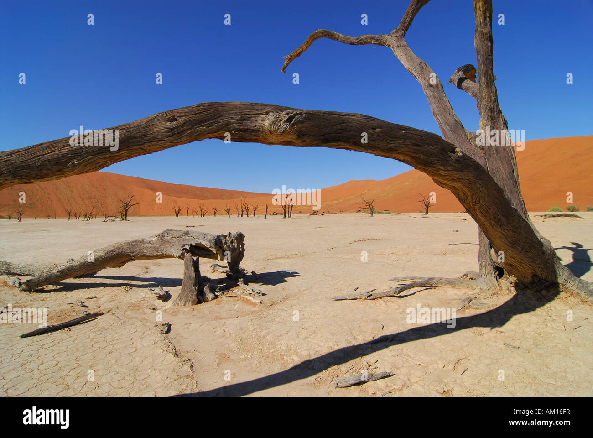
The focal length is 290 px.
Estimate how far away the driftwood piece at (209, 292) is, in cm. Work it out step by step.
Opposite edges: (206, 283), (214, 299)
Real span ≈ 33.7 cm
Span in pixels = √((214 - 206)² + (299 - 283)²) = 18 px
Depth = focal length × real span / span in pixels = 290 × 33.7 / 18 = 542.9 cm
